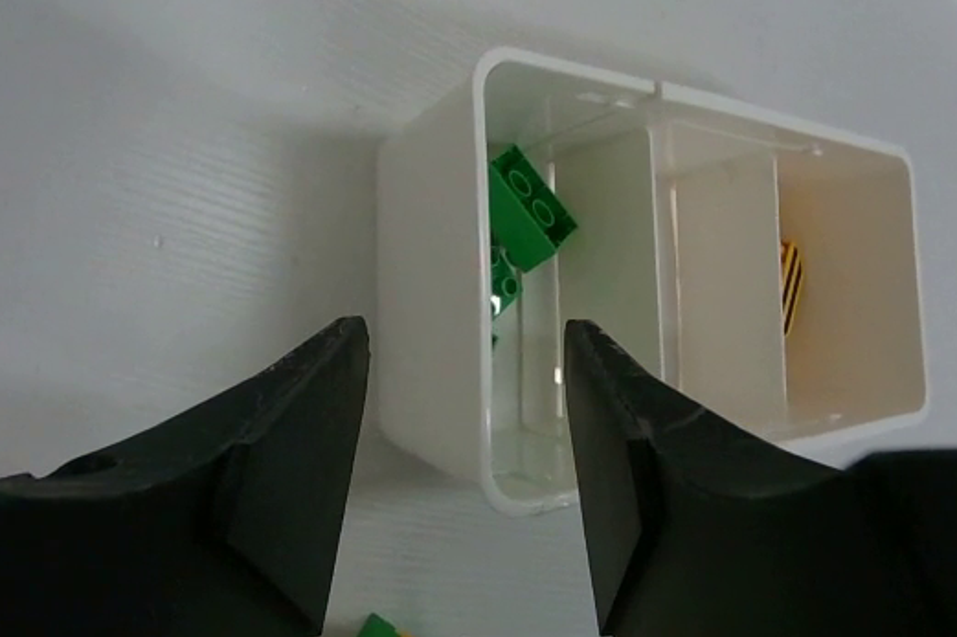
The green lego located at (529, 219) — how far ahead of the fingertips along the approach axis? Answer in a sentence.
Along the gripper's pointing direction, the green lego located at (529, 219) lies ahead of the fingertips by 11.6 centimeters.
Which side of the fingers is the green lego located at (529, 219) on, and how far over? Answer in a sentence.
The TCP must translate sideways to align with the green lego located at (529, 219), by 1.7 centimeters right.
